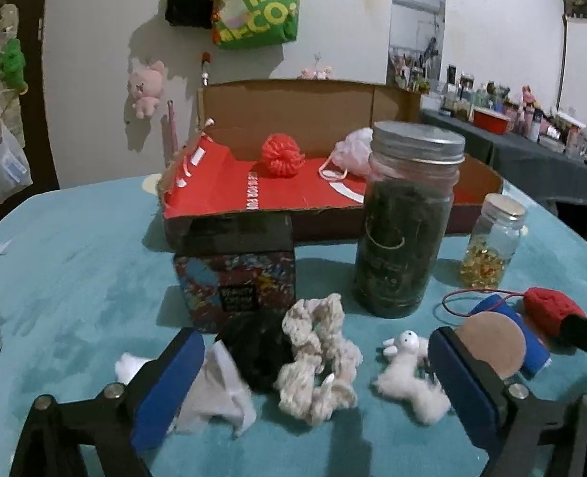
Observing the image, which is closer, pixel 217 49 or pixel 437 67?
pixel 217 49

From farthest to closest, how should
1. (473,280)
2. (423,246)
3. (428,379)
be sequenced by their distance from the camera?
(473,280), (423,246), (428,379)

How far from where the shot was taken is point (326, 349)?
0.495ft

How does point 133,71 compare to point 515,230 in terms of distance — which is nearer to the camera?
point 515,230

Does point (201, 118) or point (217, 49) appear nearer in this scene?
point (201, 118)

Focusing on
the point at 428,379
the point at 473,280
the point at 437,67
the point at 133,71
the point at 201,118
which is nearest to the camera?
the point at 428,379

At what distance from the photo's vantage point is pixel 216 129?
1.457 feet

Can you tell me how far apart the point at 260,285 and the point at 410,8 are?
1.481 metres

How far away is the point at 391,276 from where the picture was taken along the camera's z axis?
0.178 metres

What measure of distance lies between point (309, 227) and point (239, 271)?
0.118 meters

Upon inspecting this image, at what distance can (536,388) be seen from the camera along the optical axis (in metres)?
0.126

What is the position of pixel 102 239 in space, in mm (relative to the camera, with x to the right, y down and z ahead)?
(-217, 0, 281)

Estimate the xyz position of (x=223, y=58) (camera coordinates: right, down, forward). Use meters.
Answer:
(-0.315, -0.778, 1.073)

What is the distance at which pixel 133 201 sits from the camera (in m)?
0.366

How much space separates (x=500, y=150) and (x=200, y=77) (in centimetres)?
119.4

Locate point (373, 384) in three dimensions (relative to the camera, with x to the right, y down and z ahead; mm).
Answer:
(45, 84, 149)

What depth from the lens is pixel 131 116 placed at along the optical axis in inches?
45.19

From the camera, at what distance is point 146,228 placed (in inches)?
11.76

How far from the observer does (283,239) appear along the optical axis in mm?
162

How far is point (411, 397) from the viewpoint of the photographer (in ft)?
0.432

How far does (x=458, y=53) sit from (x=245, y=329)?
161.0 cm

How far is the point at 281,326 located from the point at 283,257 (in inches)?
1.54

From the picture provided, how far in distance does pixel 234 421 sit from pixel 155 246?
197mm
